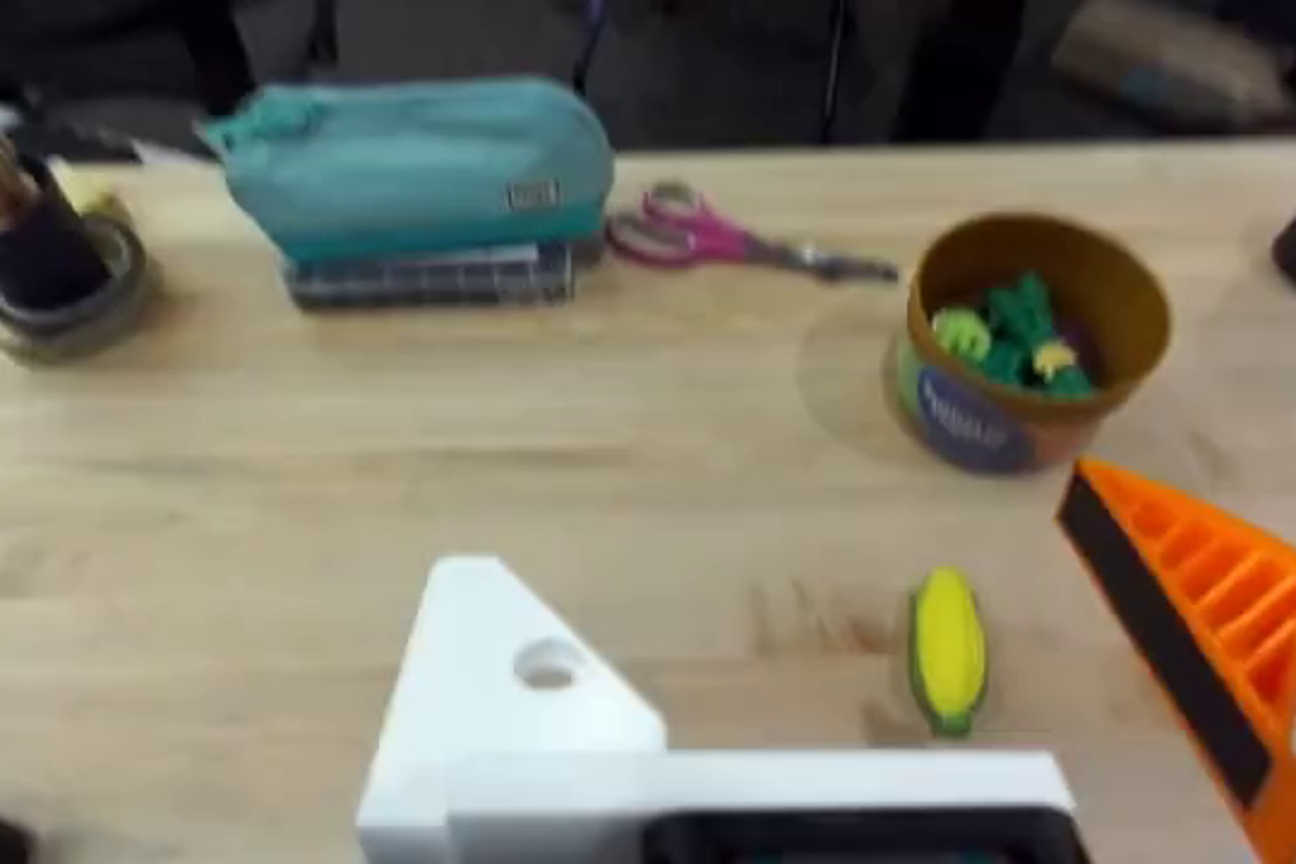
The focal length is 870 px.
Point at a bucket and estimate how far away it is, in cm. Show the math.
Position in the image: (1006, 430)
Edge pixels: (922, 437), (1106, 238)
Apparent size = sqrt((1106 - 922)^2 + (437 - 238)^2) = 271 px
Actual size ≈ 15.9 cm
Distance from the camera = focal length * actual size / apparent size = 870 * 15.9 / 271 = 51.0 cm
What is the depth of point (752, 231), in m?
0.668
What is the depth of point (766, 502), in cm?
53.5
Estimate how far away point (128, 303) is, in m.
0.606
